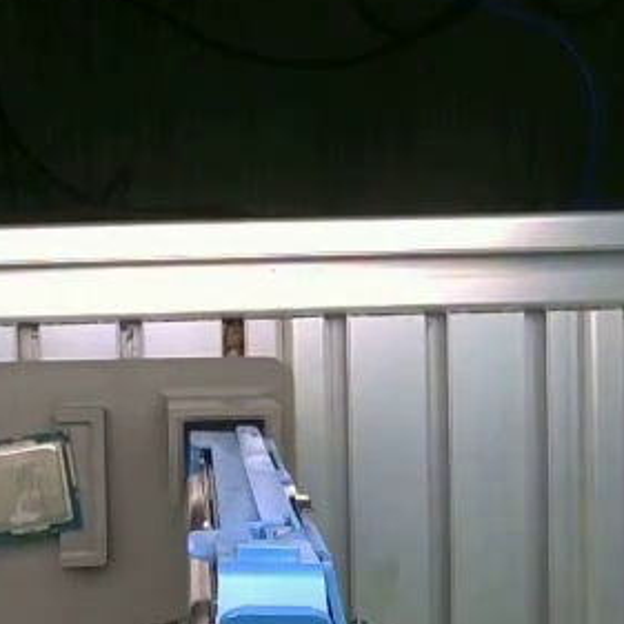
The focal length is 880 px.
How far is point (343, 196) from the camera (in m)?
1.183
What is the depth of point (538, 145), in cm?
119.1
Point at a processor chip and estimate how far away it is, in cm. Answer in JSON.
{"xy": [23, 476], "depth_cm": 31.9}
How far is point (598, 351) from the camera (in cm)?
34.7
